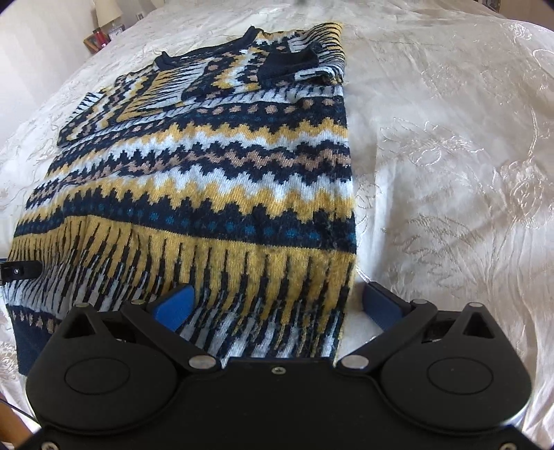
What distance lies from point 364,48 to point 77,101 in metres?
0.567

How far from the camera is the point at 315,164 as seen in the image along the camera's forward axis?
151mm

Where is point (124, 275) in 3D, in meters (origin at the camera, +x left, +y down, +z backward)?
(0.096, 0.030, -0.135)

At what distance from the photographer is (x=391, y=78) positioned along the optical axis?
0.204m

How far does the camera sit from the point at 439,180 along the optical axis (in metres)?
0.125

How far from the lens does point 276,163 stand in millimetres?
158

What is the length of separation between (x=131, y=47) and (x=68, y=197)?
65.7 centimetres

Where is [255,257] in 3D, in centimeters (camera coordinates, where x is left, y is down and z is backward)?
(1.3, 1.5, -12.6)

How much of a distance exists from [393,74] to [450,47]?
3.81 inches

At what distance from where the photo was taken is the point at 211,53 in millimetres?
325

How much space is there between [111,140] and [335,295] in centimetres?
27.9

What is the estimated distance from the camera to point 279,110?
0.656 ft

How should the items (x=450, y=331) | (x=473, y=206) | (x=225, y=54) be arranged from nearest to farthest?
1. (x=450, y=331)
2. (x=473, y=206)
3. (x=225, y=54)

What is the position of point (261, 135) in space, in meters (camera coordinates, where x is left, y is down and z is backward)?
(0.015, -0.070, -0.189)

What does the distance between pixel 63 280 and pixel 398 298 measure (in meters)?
0.212

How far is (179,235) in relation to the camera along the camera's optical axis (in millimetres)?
140

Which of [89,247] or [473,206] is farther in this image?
[89,247]

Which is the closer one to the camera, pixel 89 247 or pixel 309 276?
pixel 309 276

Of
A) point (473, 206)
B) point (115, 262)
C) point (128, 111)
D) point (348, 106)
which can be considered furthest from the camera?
point (128, 111)

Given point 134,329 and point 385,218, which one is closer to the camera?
point 134,329

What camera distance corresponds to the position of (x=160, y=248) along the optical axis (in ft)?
0.456

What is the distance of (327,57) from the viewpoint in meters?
0.218

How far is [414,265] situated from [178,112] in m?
0.246
